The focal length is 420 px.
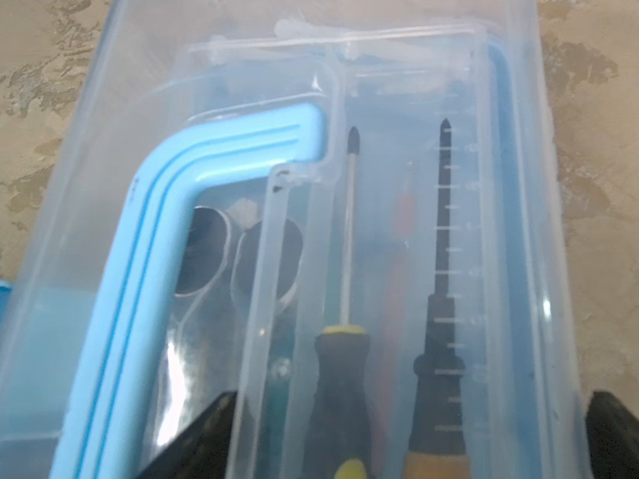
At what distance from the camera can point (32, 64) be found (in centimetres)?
36.3

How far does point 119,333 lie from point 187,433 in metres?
0.042

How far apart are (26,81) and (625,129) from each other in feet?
1.382

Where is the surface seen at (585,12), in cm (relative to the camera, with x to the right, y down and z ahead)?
(17.2, -13.9, 22.8)

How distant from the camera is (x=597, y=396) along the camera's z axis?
8.5cm

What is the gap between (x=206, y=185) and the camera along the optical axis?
13.0cm

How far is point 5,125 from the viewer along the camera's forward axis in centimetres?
35.1

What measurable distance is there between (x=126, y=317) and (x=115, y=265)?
14 mm

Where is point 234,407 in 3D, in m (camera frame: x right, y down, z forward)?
(-0.016, 0.033, 0.101)

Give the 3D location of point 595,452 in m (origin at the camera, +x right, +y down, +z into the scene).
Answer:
(0.061, 0.044, 0.086)

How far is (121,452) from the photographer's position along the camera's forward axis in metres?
0.117

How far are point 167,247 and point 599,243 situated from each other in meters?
0.199

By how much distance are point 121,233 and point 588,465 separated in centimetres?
12.8

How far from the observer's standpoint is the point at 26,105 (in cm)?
35.2

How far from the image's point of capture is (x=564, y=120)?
216 millimetres

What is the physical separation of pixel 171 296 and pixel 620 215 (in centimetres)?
21.1

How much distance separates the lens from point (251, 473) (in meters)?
0.105

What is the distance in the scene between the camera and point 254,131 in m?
0.128
